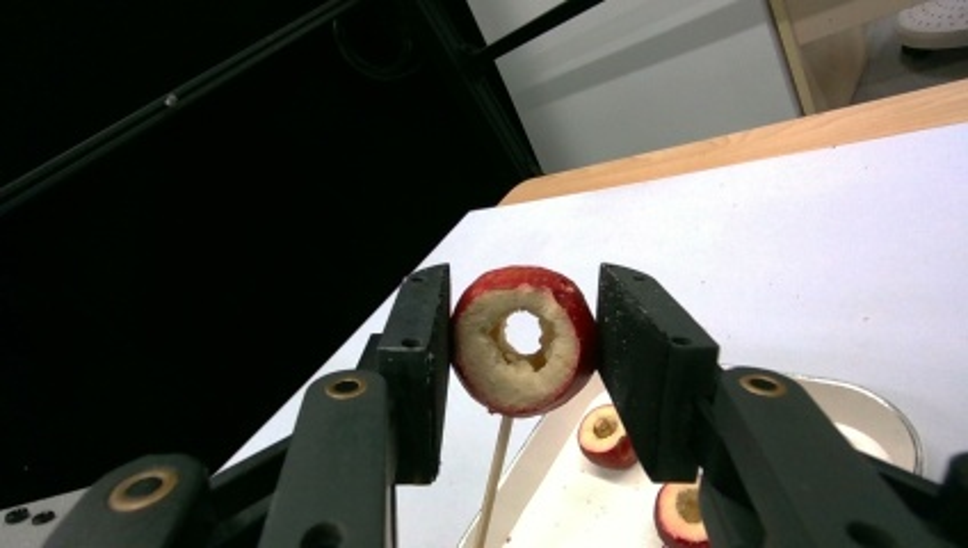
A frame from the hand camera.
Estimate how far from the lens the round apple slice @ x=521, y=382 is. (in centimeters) 8.3 cm
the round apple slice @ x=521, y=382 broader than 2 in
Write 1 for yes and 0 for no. 0
